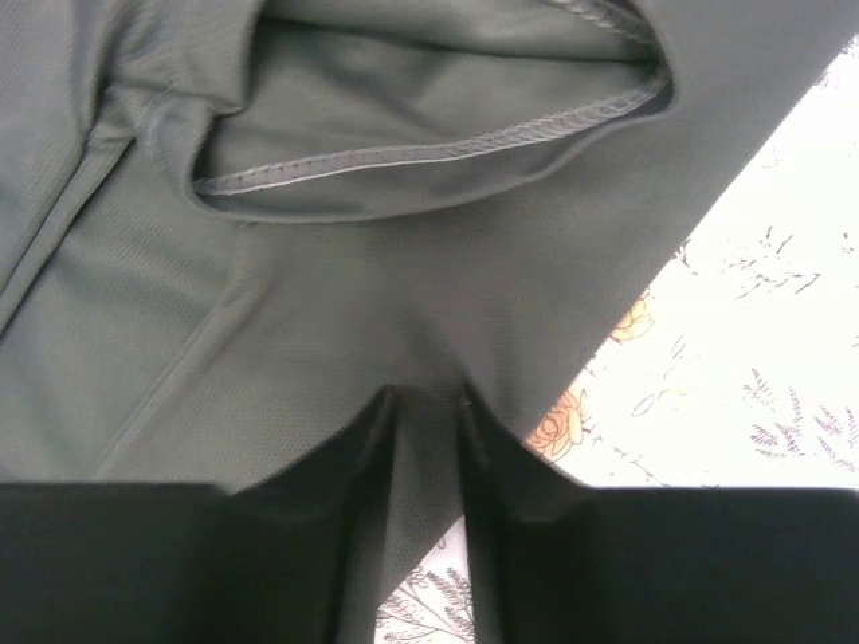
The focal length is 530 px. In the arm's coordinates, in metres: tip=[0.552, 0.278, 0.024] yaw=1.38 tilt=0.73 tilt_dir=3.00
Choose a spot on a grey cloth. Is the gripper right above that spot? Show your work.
Grey cloth: at (282, 208)
Where the gripper would land: (425, 395)
Gap right in the picture ≈ -0.038 m
Gap up in the picture ≈ 0.052 m
Picture right, in the arm's axes = (cos(yaw), sin(yaw)) = (cos(1.38), sin(1.38)) = (0.190, 0.982)
Picture up, in the arm's axes = (-sin(yaw), cos(yaw)) = (-0.982, 0.190)
Move = gap right * picture right + gap up * picture up = -0.038 * (0.190, 0.982) + 0.052 * (-0.982, 0.190) = (-0.058, -0.027) m
Goal = tip + move = (0.552, 0.278) + (-0.058, -0.027) = (0.494, 0.251) m
Distance to move = sqrt((-0.058)^2 + (-0.027)^2) = 0.064 m
Lined up (within 0.02 m)? 0.064 >= 0.02, so no
